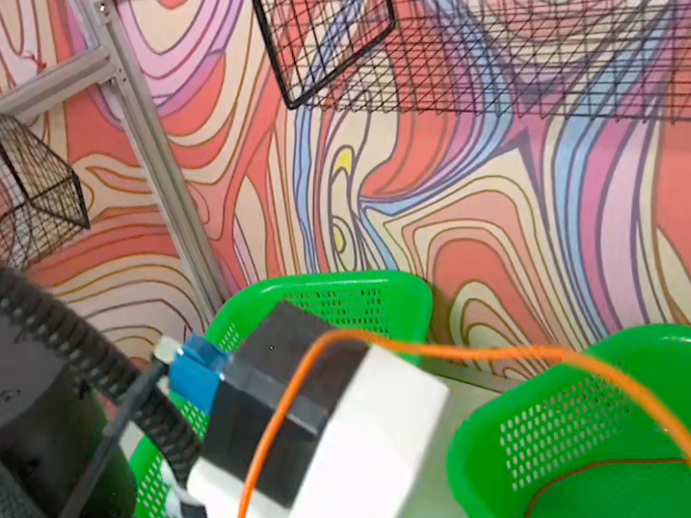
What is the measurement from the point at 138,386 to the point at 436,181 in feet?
1.814

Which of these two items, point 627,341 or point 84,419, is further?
point 627,341

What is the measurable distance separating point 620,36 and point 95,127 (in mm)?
627

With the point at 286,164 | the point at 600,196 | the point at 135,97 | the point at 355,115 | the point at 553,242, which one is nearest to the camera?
the point at 600,196

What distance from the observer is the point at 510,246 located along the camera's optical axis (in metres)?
0.659

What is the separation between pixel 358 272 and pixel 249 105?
0.228 metres

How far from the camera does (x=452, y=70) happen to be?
1.967 ft

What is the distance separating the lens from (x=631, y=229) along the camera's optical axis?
0.574 meters

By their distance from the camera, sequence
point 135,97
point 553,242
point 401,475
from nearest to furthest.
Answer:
1. point 401,475
2. point 553,242
3. point 135,97

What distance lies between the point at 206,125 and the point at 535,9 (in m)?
0.453

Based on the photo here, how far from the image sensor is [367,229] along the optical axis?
2.513 ft

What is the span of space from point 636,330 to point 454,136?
0.237 m

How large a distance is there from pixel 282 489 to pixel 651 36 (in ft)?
1.543

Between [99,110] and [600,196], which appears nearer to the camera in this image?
[600,196]

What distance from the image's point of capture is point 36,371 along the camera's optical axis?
173 mm

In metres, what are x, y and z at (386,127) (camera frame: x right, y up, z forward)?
(0.040, 0.126, 0.676)

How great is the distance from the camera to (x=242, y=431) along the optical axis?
0.136 meters

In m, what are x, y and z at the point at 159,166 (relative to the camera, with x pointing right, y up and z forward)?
(-0.261, 0.119, 0.897)

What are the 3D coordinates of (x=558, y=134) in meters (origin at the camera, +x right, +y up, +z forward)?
(0.182, 0.100, 0.571)

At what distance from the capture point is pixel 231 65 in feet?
2.479

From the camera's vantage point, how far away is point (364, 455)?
12.6 cm

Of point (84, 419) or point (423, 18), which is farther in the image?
point (423, 18)

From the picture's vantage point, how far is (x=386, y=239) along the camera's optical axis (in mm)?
755
